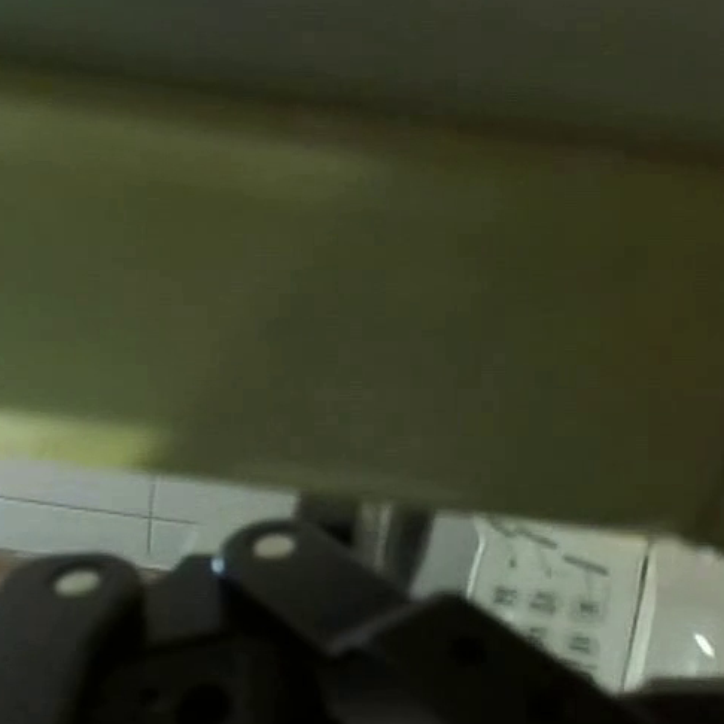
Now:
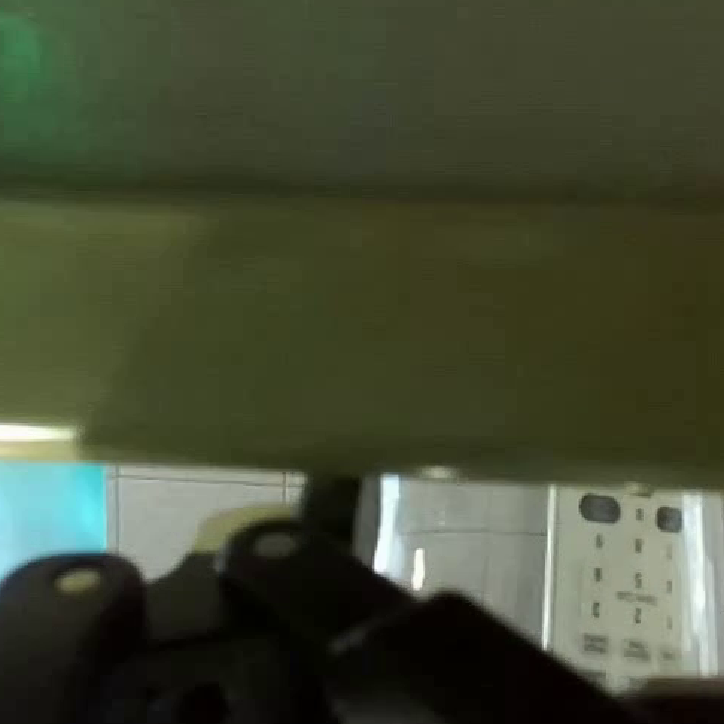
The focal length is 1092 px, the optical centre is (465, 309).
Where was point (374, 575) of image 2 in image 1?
on the gripper
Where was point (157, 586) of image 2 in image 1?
on the gripper
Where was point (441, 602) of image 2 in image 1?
on the gripper
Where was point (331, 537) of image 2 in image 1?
on the gripper
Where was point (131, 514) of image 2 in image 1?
out of view
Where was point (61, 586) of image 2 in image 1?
on the gripper
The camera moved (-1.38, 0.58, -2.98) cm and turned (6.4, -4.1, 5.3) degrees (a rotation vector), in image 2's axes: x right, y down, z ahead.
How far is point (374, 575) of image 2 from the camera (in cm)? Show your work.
Same point in image 1: it moves with the camera, so can't triangulate
Estimated depth ≈ 10.8 cm
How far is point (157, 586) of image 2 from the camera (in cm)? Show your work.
Same point in image 1: it moves with the camera, so can't triangulate
Estimated depth ≈ 11.4 cm
